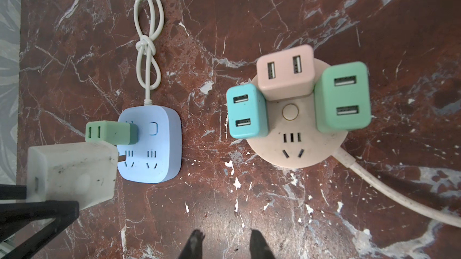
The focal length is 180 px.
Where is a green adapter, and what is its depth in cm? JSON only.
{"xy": [341, 88], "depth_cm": 11.8}
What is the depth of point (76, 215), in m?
0.152
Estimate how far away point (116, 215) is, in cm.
30.9
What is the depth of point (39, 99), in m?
0.420
